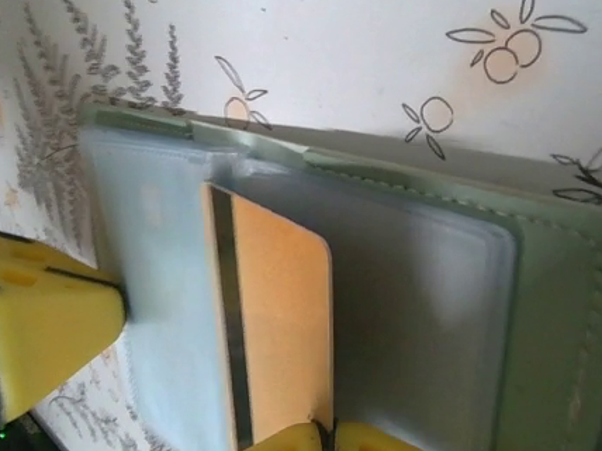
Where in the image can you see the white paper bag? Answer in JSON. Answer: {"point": null}
